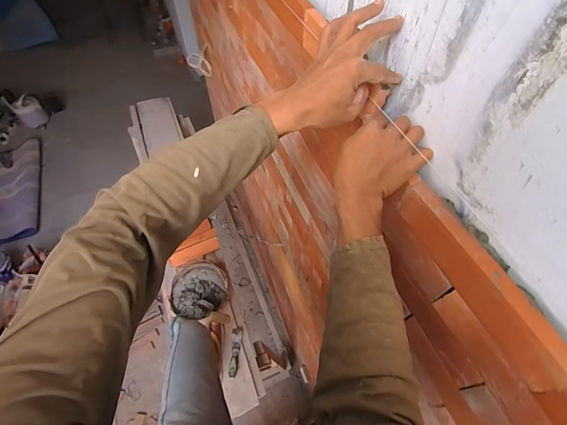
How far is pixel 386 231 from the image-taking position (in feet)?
1.52

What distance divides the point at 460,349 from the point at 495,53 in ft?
1.11

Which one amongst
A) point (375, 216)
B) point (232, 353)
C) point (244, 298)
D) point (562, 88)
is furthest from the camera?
point (244, 298)

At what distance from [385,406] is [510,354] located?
0.14 meters

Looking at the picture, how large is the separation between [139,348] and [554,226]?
2502 millimetres

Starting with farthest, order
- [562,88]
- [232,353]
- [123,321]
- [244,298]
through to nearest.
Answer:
1. [244,298]
2. [232,353]
3. [123,321]
4. [562,88]

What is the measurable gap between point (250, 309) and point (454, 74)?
88.68 inches

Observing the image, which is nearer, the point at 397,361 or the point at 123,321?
the point at 123,321

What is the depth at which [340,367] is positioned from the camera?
13.13 inches

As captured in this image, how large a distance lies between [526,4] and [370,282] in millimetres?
278

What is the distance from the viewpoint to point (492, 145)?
0.30 metres

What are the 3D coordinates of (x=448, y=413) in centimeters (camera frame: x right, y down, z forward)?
(24.8, 30.3, 45.9)

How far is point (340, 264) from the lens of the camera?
0.36 metres

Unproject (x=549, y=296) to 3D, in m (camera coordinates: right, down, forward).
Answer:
(0.252, 0.080, 0.289)

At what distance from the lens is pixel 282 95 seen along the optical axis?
13.62 inches

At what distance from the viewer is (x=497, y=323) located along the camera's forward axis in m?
0.32

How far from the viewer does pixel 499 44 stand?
0.870ft

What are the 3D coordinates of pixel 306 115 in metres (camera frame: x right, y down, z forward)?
(0.026, -0.109, 0.344)

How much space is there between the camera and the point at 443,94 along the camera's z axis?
1.100 feet

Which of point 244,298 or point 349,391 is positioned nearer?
point 349,391

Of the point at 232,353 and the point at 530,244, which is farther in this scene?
the point at 232,353

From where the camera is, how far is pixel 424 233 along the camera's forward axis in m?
0.39

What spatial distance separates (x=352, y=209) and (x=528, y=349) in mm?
213
